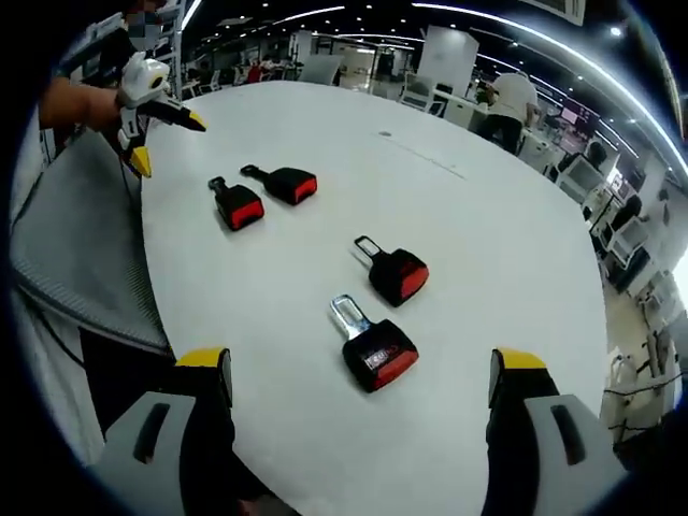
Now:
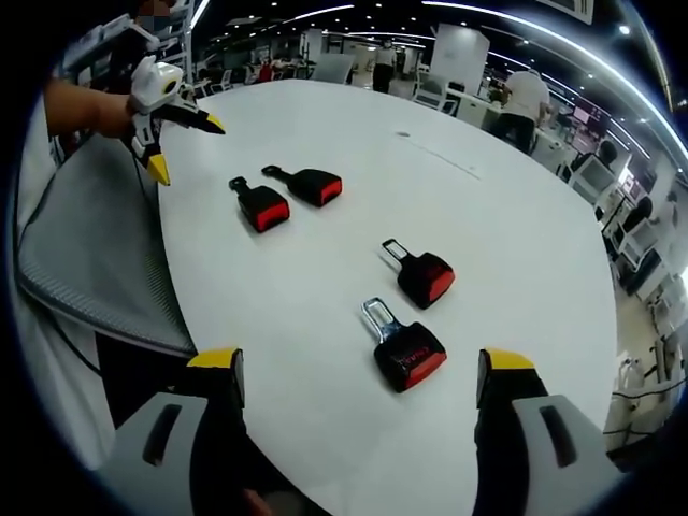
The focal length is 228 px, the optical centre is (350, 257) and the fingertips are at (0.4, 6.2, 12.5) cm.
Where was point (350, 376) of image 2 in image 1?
[321, 375]
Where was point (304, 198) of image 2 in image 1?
[279, 196]
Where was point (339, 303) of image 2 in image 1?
[310, 301]
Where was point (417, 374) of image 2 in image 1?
[386, 373]
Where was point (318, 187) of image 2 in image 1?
[293, 185]
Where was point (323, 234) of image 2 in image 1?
[296, 232]
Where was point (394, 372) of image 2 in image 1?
[362, 371]
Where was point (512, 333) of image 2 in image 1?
[495, 331]
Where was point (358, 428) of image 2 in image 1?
[329, 428]
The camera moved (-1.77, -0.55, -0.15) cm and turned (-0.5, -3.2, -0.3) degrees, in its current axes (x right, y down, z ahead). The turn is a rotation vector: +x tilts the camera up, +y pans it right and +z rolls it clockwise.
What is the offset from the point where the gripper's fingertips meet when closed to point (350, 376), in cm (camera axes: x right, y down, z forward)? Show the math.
In image 1: (321, 375)
Lens distortion: too large to triangulate
Depth by eye ≈ 18.0 cm
Right of the camera ≈ 0.1 cm
Down from the camera ≈ 10.4 cm
Offset = (right, down, depth) - fingertips = (0.1, 10.4, 18.0) - (0.4, 6.2, 12.5) = (-0.3, 4.2, 5.5) cm
Is that point where the fingertips would close? no
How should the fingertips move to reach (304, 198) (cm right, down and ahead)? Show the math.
In image 1: (279, 196)
Lens distortion: too large to triangulate
Depth by eye ≈ 32.8 cm
Right of the camera ≈ -6.7 cm
Down from the camera ≈ -8.8 cm
Offset = (right, down, depth) - fingertips = (-6.7, -8.8, 32.8) - (0.4, 6.2, 12.5) = (-7.1, -15.0, 20.3) cm
Is that point where the fingertips would close? no
